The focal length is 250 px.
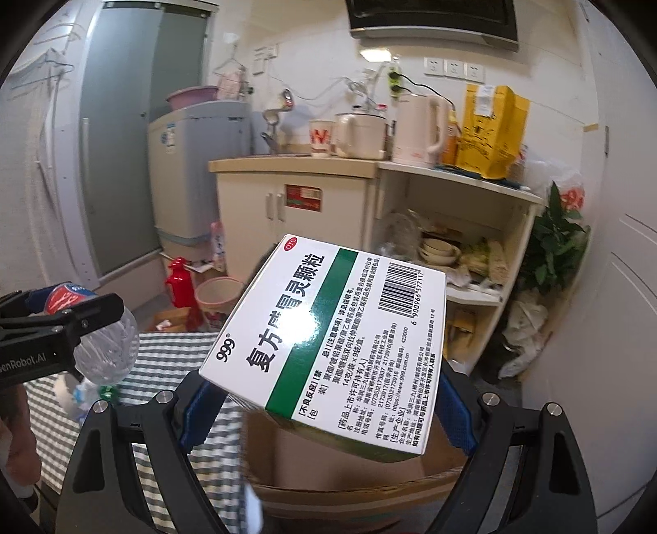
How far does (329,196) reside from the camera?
770 mm

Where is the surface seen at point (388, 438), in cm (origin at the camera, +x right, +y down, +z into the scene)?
(1.8, 4.8, 6.3)

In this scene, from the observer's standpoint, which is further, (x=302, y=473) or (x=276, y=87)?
(x=276, y=87)

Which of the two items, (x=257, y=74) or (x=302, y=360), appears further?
(x=257, y=74)

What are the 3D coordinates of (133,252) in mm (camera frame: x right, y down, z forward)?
(-1168, -144, 1188)

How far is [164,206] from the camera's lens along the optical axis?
43.33 inches

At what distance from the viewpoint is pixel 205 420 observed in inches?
2.85

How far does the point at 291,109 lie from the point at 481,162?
85.1 centimetres

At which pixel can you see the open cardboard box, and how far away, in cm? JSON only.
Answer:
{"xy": [349, 485], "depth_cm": 25.3}

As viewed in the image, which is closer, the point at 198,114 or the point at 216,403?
the point at 216,403

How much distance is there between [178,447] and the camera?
1.96 inches

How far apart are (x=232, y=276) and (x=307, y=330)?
47.67 inches

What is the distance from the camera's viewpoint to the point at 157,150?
0.95 m

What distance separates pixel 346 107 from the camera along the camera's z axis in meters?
0.98

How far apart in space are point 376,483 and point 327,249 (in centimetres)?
33.2

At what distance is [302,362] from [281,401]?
15 mm

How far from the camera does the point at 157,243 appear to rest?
4.338ft

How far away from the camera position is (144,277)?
1281 millimetres
